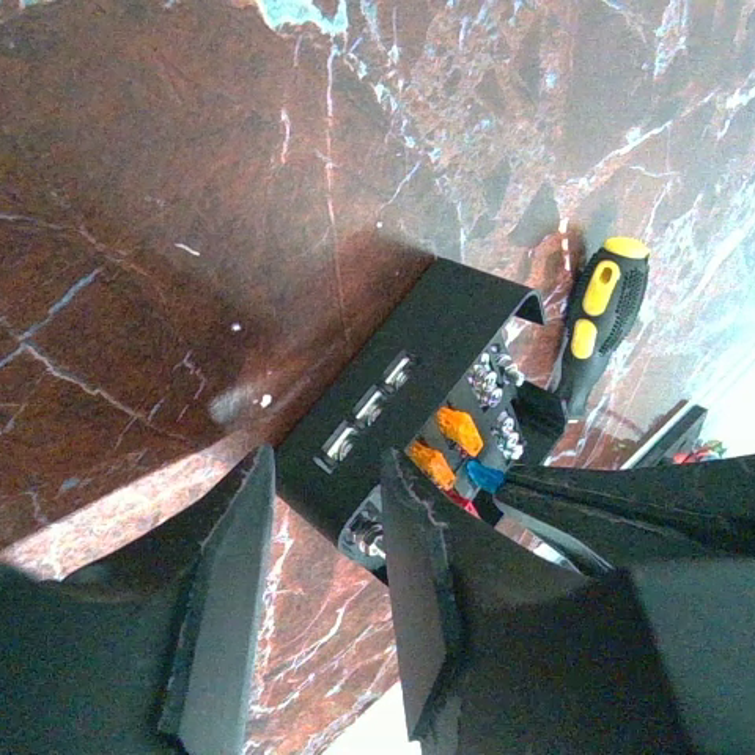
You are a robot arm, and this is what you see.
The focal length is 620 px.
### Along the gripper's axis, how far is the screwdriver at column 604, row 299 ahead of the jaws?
The screwdriver at column 604, row 299: 9.7 centimeters.

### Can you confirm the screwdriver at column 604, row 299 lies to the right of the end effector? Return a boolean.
True

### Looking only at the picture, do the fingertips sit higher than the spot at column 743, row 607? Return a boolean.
True.

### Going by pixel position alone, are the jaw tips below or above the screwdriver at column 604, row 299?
The jaw tips appear below the screwdriver at column 604, row 299 in the image.

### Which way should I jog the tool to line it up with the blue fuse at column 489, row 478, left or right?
Right for the blue fuse at column 489, row 478.

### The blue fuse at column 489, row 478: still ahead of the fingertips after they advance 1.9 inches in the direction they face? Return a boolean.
False

